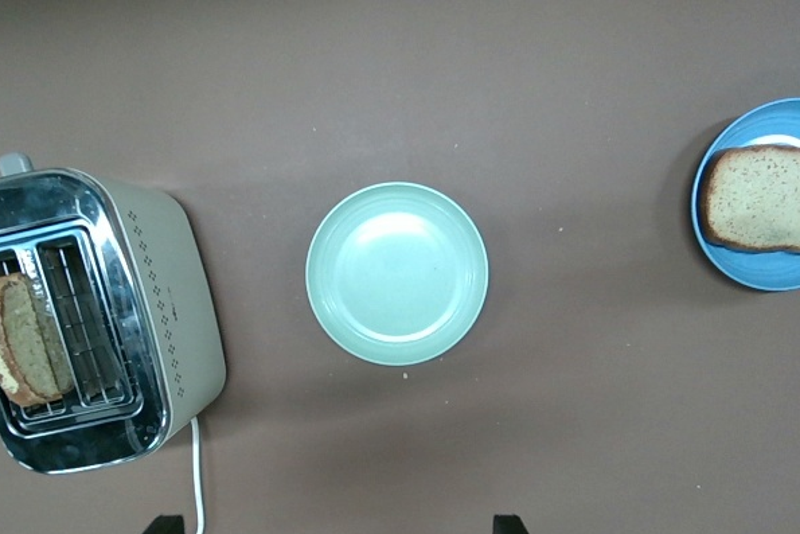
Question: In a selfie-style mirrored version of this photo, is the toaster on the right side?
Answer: yes

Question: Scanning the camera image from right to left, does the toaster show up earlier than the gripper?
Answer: no

